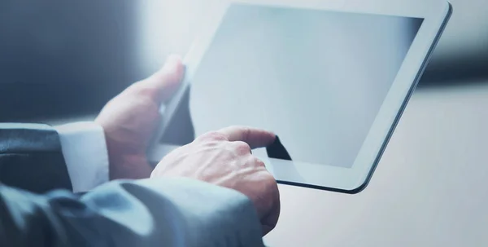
| the tablet screen distance from viewpoint | 860 mm |
| the tablet screen width estimate | 193 mm |
| the white shirt cuff camera distance | 887 mm |
